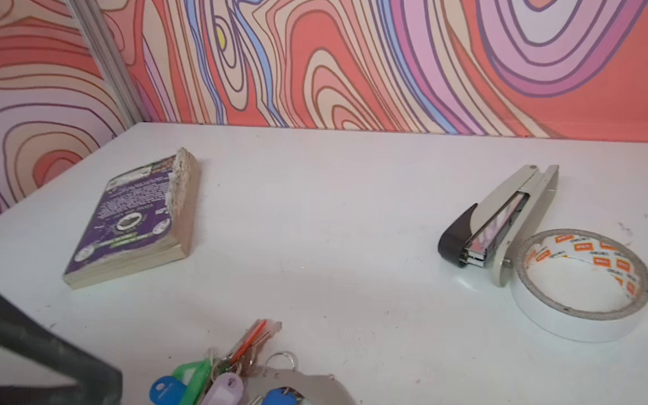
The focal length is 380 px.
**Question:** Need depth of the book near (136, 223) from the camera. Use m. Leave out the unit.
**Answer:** 0.449

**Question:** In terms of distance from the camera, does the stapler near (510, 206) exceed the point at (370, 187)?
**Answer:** No

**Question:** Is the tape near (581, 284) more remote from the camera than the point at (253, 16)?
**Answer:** No

